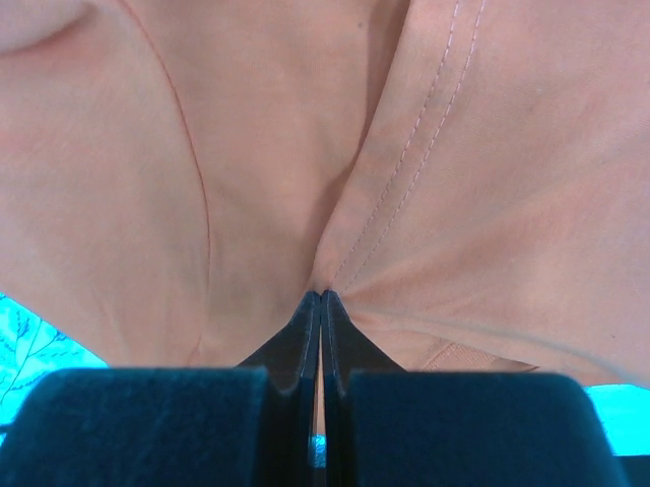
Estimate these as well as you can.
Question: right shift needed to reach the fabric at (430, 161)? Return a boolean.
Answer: True

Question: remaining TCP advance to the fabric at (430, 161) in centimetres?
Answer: 2.1 cm or so.

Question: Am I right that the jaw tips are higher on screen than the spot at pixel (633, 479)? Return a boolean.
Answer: True.

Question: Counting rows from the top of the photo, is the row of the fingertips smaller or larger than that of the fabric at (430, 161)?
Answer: The row number is larger for the fingertips.

